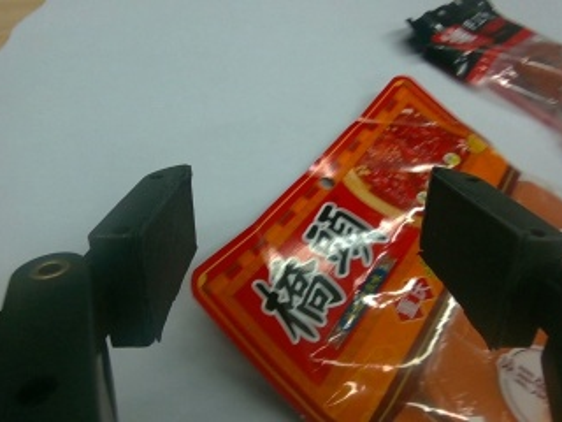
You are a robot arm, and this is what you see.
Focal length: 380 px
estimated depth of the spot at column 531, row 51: 0.259 m
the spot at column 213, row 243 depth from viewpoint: 0.168 m
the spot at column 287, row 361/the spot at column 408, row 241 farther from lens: the spot at column 408, row 241
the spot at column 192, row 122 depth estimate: 0.205 m
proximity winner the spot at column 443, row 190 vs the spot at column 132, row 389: the spot at column 443, row 190
